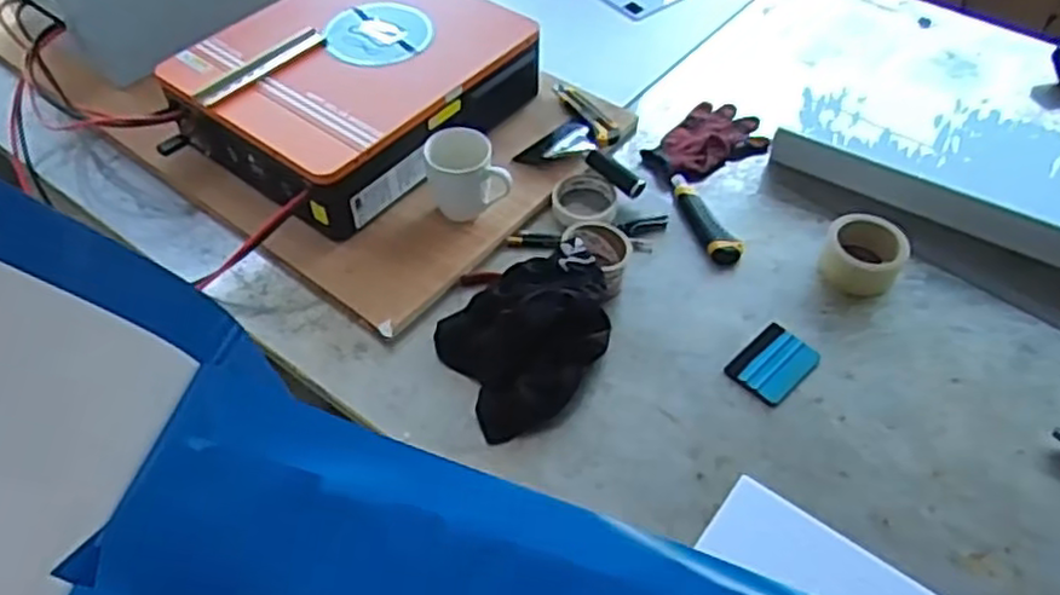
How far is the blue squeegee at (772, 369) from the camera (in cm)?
94.5
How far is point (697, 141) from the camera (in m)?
1.170
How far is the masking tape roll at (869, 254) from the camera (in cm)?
102.6
